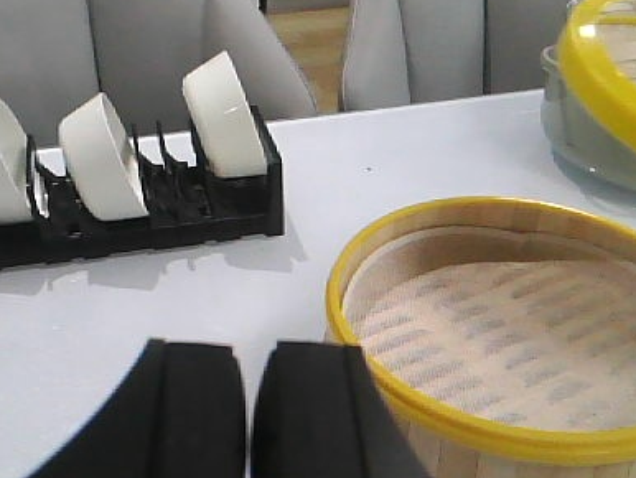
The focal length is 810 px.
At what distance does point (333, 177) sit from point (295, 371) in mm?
732

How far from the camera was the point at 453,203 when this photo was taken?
551mm

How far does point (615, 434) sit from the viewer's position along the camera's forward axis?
0.387m

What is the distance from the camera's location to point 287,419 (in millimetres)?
92

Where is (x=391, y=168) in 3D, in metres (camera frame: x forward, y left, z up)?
(0.845, -0.076, 0.073)

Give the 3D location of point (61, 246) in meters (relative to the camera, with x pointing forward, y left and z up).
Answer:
(0.690, 0.223, -0.007)

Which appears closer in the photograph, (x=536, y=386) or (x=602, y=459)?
(x=602, y=459)

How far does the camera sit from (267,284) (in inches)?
26.87

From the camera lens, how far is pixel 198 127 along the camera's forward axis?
0.688 meters

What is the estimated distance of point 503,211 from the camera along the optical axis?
1.836ft

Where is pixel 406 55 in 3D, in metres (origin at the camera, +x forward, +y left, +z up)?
(1.089, -0.117, 0.246)

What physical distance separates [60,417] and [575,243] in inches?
14.52

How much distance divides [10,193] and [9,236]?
0.154ft

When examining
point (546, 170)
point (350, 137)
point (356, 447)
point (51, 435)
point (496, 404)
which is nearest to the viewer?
point (356, 447)

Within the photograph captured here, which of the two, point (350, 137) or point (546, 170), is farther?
point (350, 137)

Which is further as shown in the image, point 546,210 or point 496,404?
point 546,210

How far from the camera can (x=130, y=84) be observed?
39.58 inches

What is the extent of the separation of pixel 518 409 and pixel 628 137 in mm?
159

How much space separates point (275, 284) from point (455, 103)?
407mm

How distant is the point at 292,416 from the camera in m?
0.093

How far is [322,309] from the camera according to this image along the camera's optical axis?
25.85 inches

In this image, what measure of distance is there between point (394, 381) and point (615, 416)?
125 millimetres

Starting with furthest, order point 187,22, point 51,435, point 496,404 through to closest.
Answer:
point 187,22 > point 51,435 > point 496,404
